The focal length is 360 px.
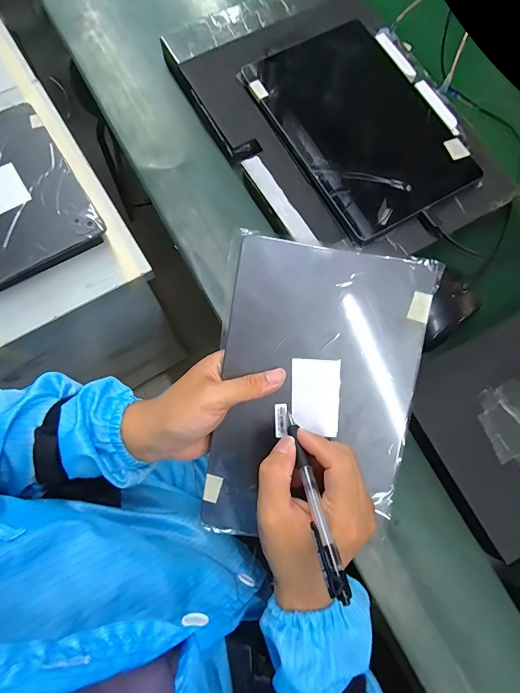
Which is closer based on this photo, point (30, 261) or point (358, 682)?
point (358, 682)

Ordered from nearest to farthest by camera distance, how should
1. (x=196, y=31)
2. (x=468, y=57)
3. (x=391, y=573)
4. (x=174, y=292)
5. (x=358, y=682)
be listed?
1. (x=358, y=682)
2. (x=391, y=573)
3. (x=196, y=31)
4. (x=468, y=57)
5. (x=174, y=292)

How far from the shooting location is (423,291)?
0.303 metres

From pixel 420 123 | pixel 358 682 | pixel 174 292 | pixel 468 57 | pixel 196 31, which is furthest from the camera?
pixel 174 292

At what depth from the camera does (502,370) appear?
35.6 centimetres

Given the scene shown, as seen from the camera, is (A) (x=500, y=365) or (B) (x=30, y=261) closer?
(A) (x=500, y=365)

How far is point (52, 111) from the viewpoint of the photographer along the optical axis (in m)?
0.548

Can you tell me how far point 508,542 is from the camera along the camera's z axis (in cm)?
32.3

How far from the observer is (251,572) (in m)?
0.368

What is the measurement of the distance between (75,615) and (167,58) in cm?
55.8

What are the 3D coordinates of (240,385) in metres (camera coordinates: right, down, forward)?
(-0.016, 0.031, 0.287)

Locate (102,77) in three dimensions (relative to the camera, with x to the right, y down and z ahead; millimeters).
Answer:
(-199, -341, 452)

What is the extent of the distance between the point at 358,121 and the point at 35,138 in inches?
18.01

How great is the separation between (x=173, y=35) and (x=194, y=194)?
208 mm

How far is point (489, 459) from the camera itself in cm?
33.6

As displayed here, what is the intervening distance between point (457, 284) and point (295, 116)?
0.258m

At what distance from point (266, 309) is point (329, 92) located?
292 mm

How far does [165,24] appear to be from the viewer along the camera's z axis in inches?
17.78

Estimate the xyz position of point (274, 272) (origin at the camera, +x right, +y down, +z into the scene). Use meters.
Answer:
(0.013, -0.062, 0.300)

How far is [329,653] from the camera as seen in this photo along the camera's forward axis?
0.827ft

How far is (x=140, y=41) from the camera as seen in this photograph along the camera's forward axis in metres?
0.451

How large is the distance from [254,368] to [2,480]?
251 millimetres

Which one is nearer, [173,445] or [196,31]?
[173,445]
